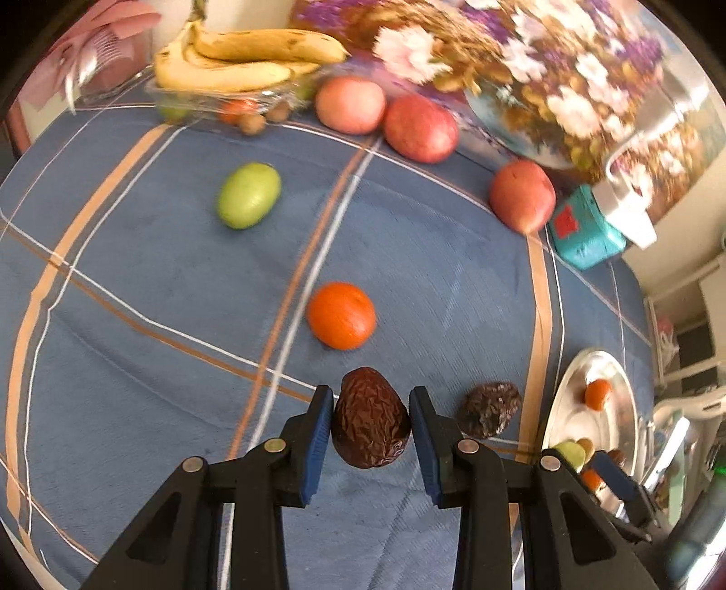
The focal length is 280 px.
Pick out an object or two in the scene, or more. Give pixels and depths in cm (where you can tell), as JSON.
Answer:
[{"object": "blue checked tablecloth", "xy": [136, 281], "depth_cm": 14.2}, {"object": "wrinkly brown date", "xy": [370, 417], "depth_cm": 10.0}, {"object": "clear dish", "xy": [214, 100]}, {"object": "green fruit", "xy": [249, 195], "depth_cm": 15.6}]

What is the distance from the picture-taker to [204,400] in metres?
0.137

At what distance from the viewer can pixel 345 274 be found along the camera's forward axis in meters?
0.188

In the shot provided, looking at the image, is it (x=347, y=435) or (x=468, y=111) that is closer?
(x=347, y=435)

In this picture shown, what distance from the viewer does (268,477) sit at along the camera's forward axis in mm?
62

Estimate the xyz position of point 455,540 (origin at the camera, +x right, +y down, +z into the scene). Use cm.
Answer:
(6.5, 16.2, 14.8)

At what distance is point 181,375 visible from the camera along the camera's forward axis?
5.38 inches

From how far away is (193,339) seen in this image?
14.6 cm

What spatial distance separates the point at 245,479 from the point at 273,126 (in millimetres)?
287

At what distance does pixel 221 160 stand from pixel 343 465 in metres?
0.254

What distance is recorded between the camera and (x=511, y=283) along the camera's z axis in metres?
0.228

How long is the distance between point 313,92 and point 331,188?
128 mm

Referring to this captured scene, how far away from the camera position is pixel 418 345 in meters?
0.187

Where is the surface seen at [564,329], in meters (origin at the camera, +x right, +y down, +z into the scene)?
(0.202, 0.011, 0.232)

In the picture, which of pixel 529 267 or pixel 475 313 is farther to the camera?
pixel 529 267

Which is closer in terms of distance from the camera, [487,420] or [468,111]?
[487,420]

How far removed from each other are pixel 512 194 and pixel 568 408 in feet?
0.721

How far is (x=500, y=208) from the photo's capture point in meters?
0.247
